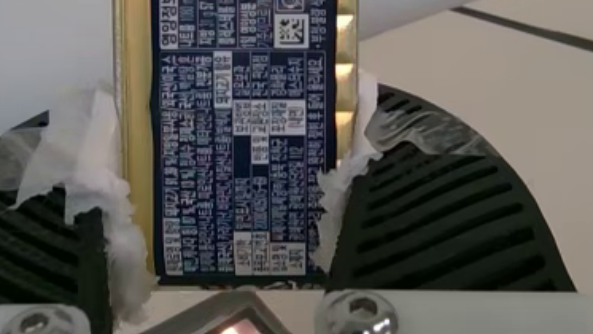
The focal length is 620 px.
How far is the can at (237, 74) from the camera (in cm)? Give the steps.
True span ≈ 4.4 cm
Edges: (113, 74), (356, 74)
Span in pixels = 356 - 113 = 243 px
Distance from the camera = focal length · true span / span in pixels = 620 · 4.4 / 243 = 11.2 cm
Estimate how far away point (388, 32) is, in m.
0.564
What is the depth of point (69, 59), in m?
0.480
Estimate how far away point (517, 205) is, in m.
0.095
